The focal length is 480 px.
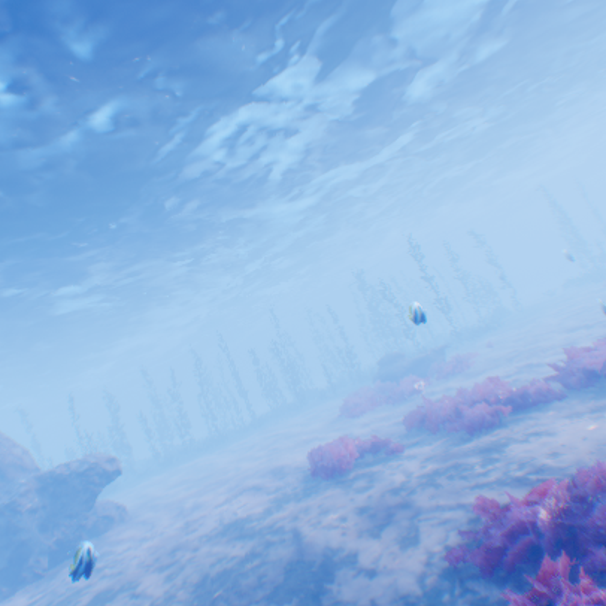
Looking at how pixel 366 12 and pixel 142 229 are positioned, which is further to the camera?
pixel 142 229

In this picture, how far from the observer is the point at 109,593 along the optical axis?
10708mm

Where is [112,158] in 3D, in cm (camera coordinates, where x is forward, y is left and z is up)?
(1708, 728, 551)

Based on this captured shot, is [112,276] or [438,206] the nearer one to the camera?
[112,276]

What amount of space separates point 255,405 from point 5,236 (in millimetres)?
55805

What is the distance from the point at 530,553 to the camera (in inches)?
261

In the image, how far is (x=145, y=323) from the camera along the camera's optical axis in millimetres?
46979

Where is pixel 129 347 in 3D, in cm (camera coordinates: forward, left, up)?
(5569, 2115, -519)

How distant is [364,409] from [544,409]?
10.9 meters

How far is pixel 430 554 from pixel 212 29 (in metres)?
13.7

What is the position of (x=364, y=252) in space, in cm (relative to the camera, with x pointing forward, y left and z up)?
(6336, -762, 673)

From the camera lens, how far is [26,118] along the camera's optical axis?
42.8 feet

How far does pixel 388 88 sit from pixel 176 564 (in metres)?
20.4

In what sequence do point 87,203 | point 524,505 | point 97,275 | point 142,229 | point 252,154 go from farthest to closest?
point 97,275 → point 142,229 → point 252,154 → point 87,203 → point 524,505

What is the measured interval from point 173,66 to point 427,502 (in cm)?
1335

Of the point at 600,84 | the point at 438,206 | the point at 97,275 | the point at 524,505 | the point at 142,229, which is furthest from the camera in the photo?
the point at 438,206

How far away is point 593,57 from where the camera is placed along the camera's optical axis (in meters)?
30.2

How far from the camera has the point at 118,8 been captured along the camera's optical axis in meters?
11.0

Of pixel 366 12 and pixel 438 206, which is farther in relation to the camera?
pixel 438 206

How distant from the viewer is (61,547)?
15.9 metres

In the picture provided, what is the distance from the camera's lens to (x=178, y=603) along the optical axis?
8815 millimetres

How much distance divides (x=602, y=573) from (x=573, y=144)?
57215 mm

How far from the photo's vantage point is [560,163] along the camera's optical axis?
61.5m
